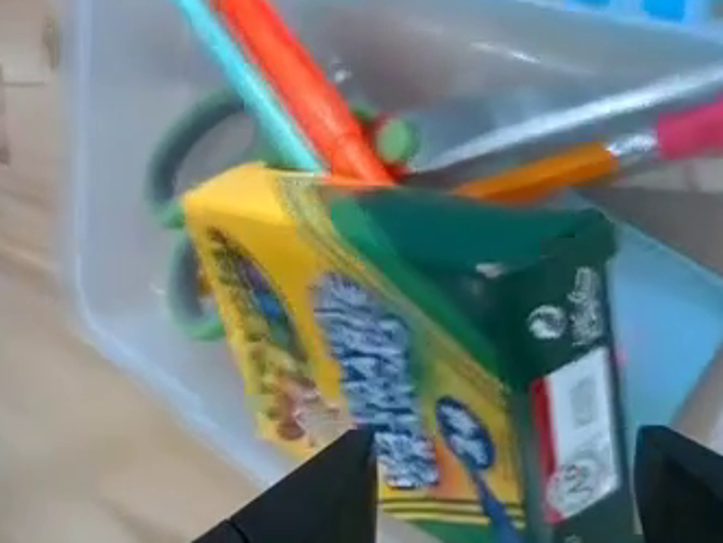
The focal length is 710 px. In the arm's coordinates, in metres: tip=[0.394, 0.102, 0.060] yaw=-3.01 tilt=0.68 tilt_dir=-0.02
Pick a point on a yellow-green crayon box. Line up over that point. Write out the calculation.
Yellow-green crayon box: at (436, 389)
Where the gripper would land: (551, 437)
Gap right in the picture ≈ -0.020 m
Gap up in the picture ≈ 0.006 m
Picture right, in the arm's axes = (cos(yaw), sin(yaw)) = (cos(-3.01), sin(-3.01)) = (-0.991, -0.131)
Picture up, in the arm's axes = (-sin(yaw), cos(yaw)) = (0.131, -0.991)
Move = gap right × picture right + gap up × picture up = -0.020 × (-0.991, -0.131) + 0.006 × (0.131, -0.991) = (0.021, -0.003) m
Goal = tip + move = (0.394, 0.102) + (0.021, -0.003) = (0.415, 0.099) m
Length of the move = √(0.021² + (-0.003)²) = 0.021 m
Already lined up (within 0.02 m)? 0.021 ≥ 0.02, so no
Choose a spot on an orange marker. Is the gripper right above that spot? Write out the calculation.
Orange marker: at (295, 77)
Where the gripper would land: (551, 437)
Gap right in the picture ≈ -0.085 m
Gap up in the picture ≈ 0.063 m
Picture right, in the arm's axes = (cos(yaw), sin(yaw)) = (cos(-3.01), sin(-3.01)) = (-0.991, -0.131)
Picture up, in the arm's axes = (-sin(yaw), cos(yaw)) = (0.131, -0.991)
Move = gap right × picture right + gap up × picture up = -0.085 × (-0.991, -0.131) + 0.063 × (0.131, -0.991) = (0.092, -0.051) m
Goal = tip + move = (0.394, 0.102) + (0.092, -0.051) = (0.486, 0.051) m
Length of the move = √(0.092² + (-0.051)²) = 0.105 m
Lined up (within 0.02 m)? 0.105 ≥ 0.02, so no
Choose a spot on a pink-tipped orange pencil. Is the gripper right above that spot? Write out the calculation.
Pink-tipped orange pencil: at (654, 138)
Where the gripper would land: (551, 437)
Gap right in the picture ≈ -0.008 m, ignoring height (the point only appears right of the landing spot because of the viewpoint)
Gap up in the picture ≈ 0.048 m
Picture right, in the arm's axes = (cos(yaw), sin(yaw)) = (cos(-3.01), sin(-3.01)) = (-0.991, -0.131)
Picture up, in the arm's axes = (-sin(yaw), cos(yaw)) = (0.131, -0.991)
Move = gap right × picture right + gap up × picture up = -0.008 × (-0.991, -0.131) + 0.048 × (0.131, -0.991) = (0.014, -0.047) m
Goal = tip + move = (0.394, 0.102) + (0.014, -0.047) = (0.408, 0.055) m
Length of the move = √(0.014² + (-0.047)²) = 0.049 m
Lined up (within 0.02 m)? 0.049 ≥ 0.02, so no
